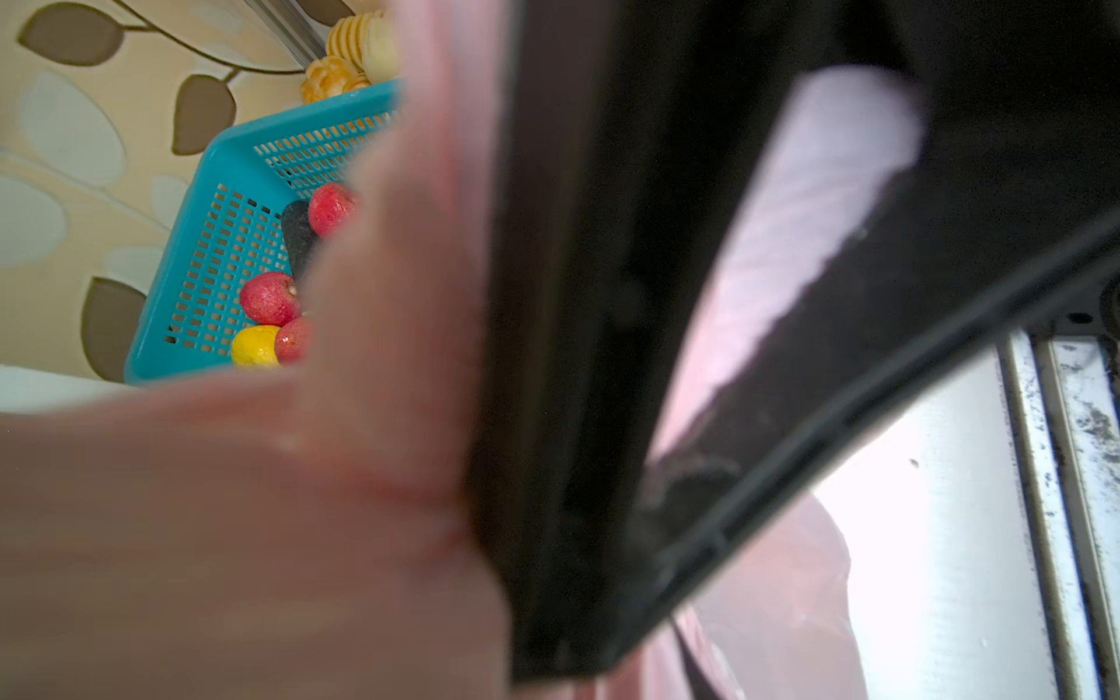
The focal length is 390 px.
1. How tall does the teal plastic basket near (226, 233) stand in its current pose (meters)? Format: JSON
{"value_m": 0.073}
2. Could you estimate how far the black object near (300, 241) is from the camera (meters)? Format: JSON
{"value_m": 0.427}
